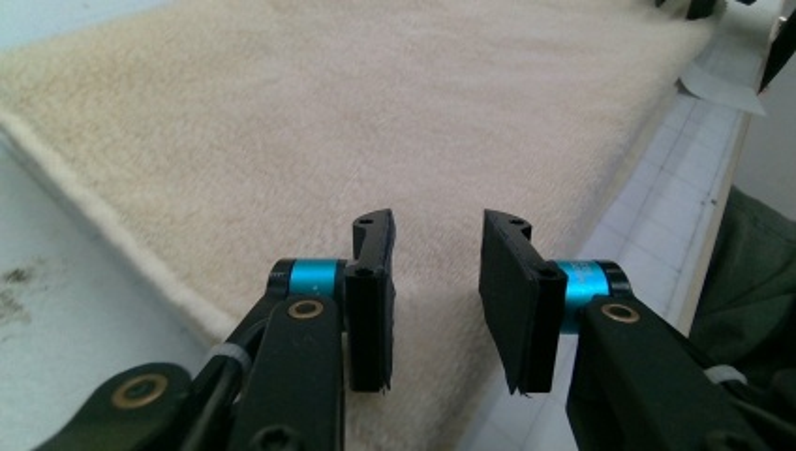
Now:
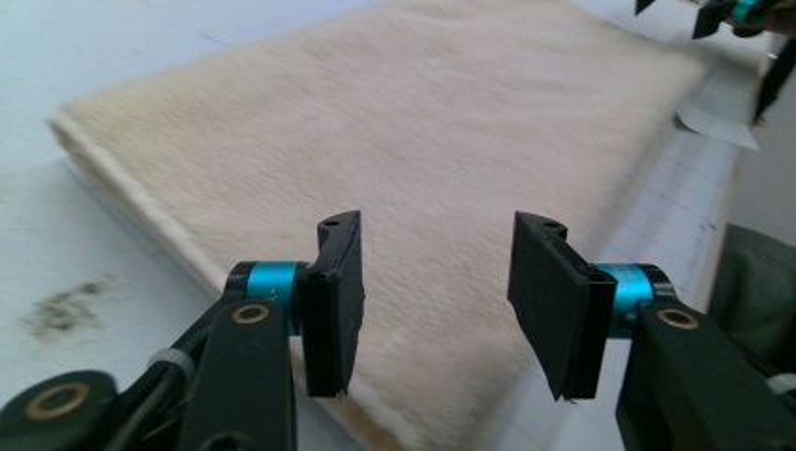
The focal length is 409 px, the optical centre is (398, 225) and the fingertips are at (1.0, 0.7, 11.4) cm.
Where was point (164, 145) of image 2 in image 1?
[93, 112]
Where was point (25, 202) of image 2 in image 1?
out of view
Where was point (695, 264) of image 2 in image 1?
[692, 242]
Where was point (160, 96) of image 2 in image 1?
[90, 54]
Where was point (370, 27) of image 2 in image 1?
out of view
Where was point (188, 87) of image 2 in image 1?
[125, 43]
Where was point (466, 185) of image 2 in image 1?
[446, 156]
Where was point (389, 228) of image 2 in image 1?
[353, 209]
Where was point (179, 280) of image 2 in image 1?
[122, 265]
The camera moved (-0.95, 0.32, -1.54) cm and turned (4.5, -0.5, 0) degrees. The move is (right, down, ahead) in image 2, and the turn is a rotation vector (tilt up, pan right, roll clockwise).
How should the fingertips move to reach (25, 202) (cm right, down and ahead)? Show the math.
Same point in image 1: out of view, so can't triangulate
Estimated depth ≈ 15.6 cm
Right of the camera ≈ -14.4 cm
Down from the camera ≈ -0.9 cm
Offset = (right, down, depth) − fingertips = (-14.4, -0.9, 15.6) − (1.0, 0.7, 11.4) = (-15.4, -1.6, 4.2) cm
Would the fingertips close on that exact spot? no
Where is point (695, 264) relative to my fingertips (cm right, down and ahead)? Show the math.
Same point in image 1: (692, 242)
Lens distortion: small
With the camera's turn undone = (692, 242) rotated by (-4.5, 0.5, 0) degrees = (699, 275)
Disparity in y = 275 − 264 = 11 px
Pixels from centre = 275 − 225 = 50 px
Depth = (focal length × move down − pixels from centre × move ahead) / disparity = (409 × 0.32 − 50 × (-1.54)) / 11 = (130.88 − (-77)) / 11 = 207.88 / 11 = 18.9 cm
Right of the camera ≈ 13.9 cm
Down from the camera ≈ 1.8 cm
Offset = (right, down, depth) − fingertips = (13.9, 1.8, 18.9) − (1.0, 0.7, 11.4) = (12.9, 1.1, 7.5) cm
Would the fingertips close on that exact spot? no
